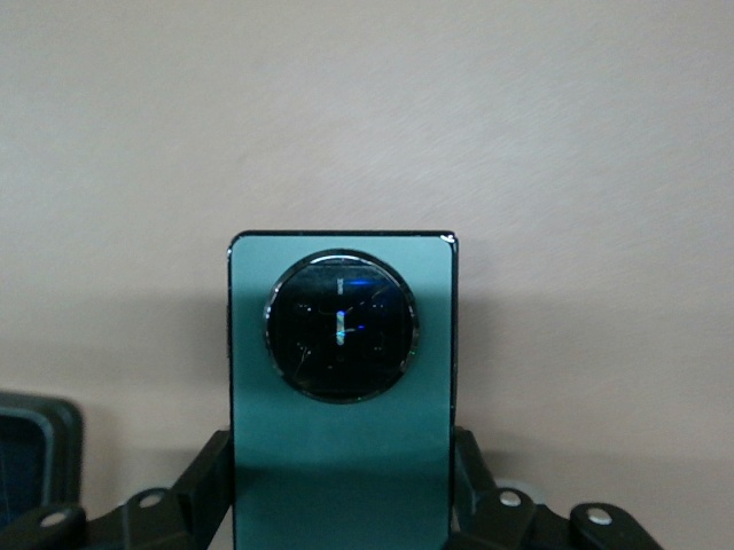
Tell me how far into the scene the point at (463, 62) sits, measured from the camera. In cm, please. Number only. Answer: 14.3
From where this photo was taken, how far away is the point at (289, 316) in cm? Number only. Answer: 12.8
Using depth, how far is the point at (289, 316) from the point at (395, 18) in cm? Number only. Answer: 10.1
